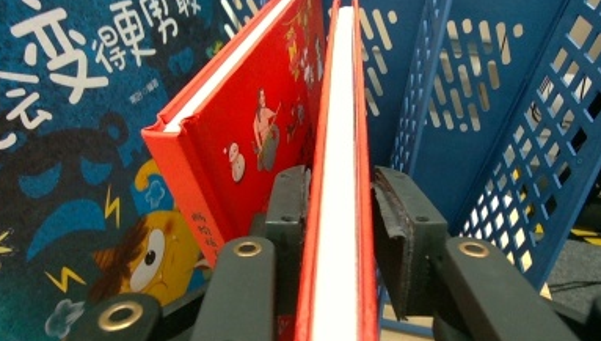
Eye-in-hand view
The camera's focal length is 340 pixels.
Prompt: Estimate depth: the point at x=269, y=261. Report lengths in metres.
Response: 0.065 metres

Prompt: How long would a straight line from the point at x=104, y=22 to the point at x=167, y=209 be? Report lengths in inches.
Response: 4.1 inches

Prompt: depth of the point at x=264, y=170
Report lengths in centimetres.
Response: 12.7 centimetres

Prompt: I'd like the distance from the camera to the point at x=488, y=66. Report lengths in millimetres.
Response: 238 millimetres

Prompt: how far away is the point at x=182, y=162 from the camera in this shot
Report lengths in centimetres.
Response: 8.8 centimetres

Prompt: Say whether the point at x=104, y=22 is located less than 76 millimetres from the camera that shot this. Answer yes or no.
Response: no

